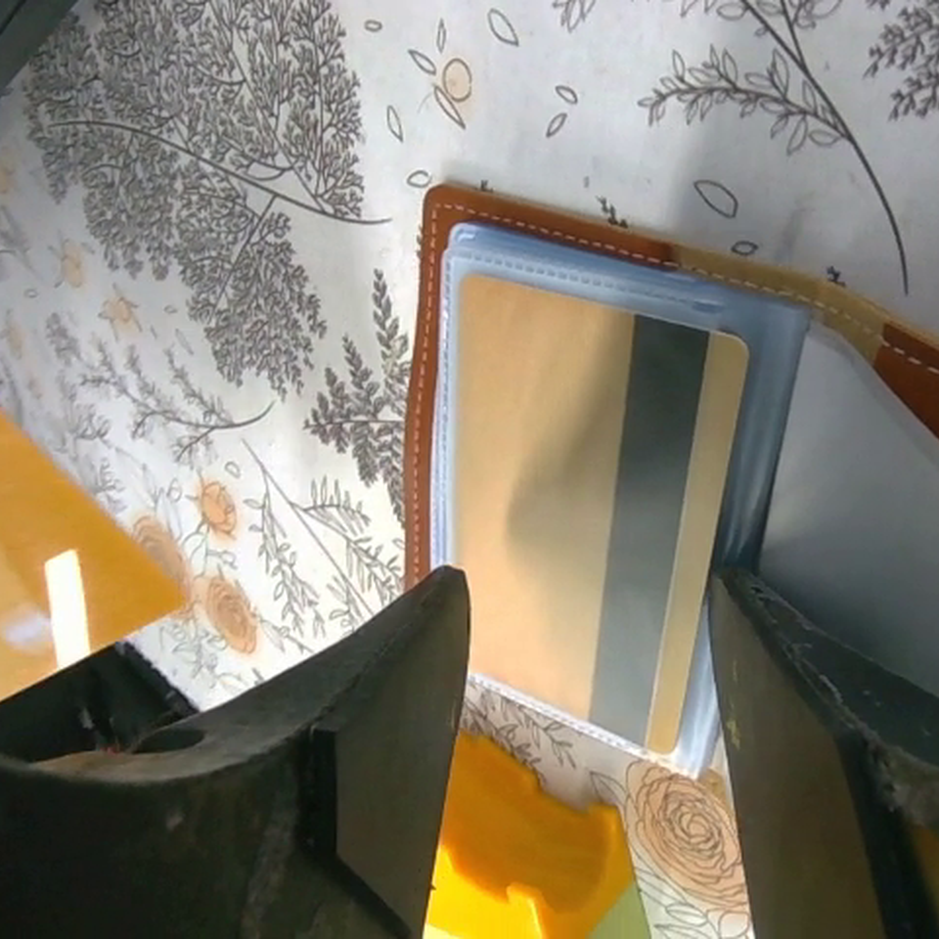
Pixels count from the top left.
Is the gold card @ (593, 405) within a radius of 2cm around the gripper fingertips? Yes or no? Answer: no
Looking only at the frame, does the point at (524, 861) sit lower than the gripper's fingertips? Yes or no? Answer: yes
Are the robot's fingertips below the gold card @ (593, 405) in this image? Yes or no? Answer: yes
